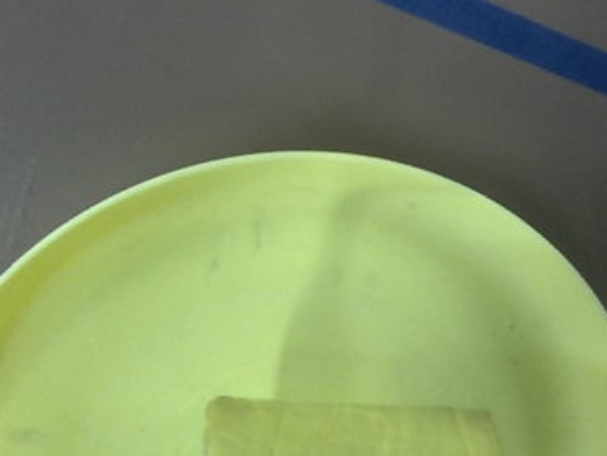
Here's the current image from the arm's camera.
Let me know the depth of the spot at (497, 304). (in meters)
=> roughly 0.198 m
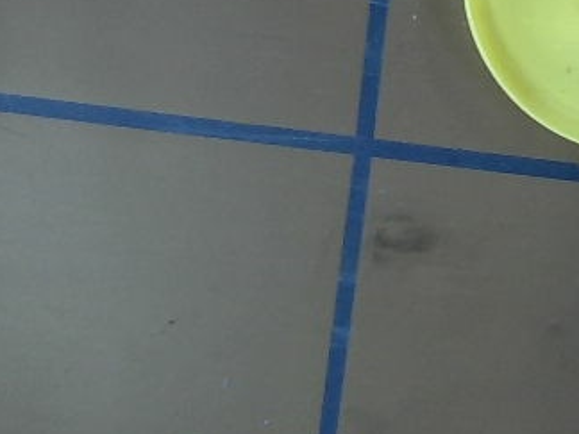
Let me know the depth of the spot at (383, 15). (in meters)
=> roughly 0.430 m
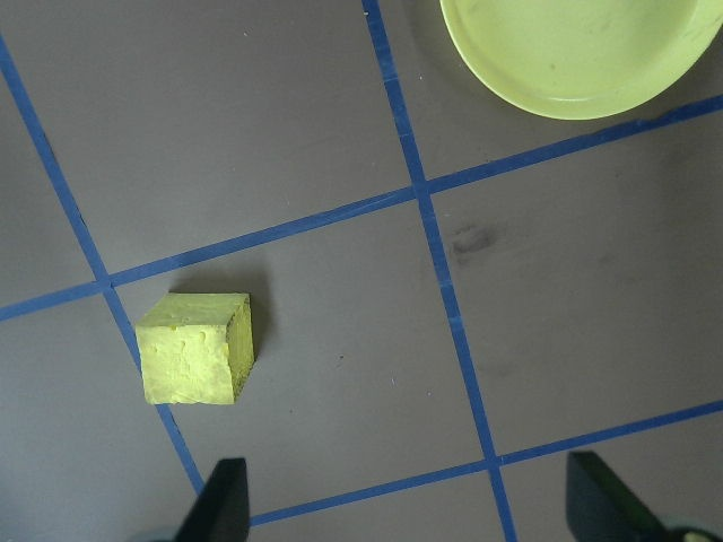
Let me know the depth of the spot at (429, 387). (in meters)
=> roughly 0.424 m
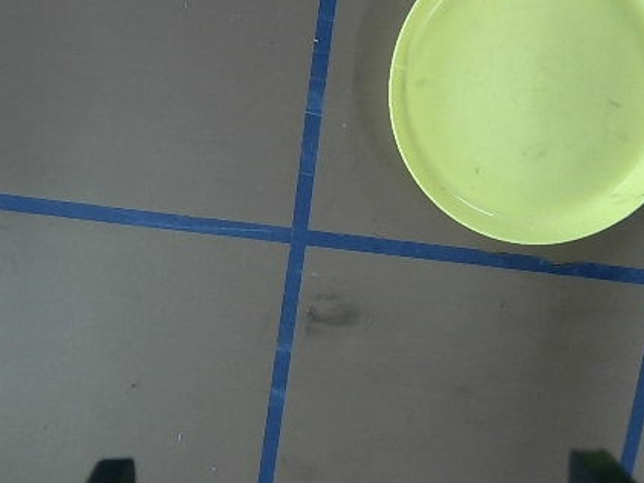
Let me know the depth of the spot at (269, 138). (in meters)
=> roughly 0.434 m
